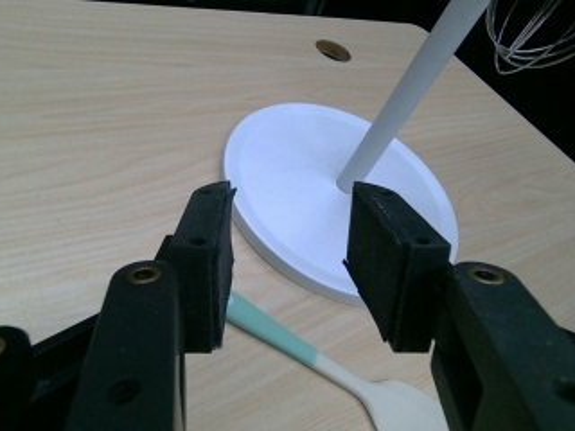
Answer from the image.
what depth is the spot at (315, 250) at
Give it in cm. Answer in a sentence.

The camera is separated from the spot at (315, 250) by 27.6 cm.

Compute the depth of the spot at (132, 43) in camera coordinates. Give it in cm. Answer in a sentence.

The spot at (132, 43) appears at a camera distance of 37.2 cm.

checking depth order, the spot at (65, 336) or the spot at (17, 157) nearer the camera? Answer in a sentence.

Between the spot at (65, 336) and the spot at (17, 157), the one that comes first in depth is the spot at (65, 336).

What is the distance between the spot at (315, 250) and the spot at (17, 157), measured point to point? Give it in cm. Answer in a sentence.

The estimated distance from the spot at (17, 157) to the spot at (315, 250) is 21.3 cm.

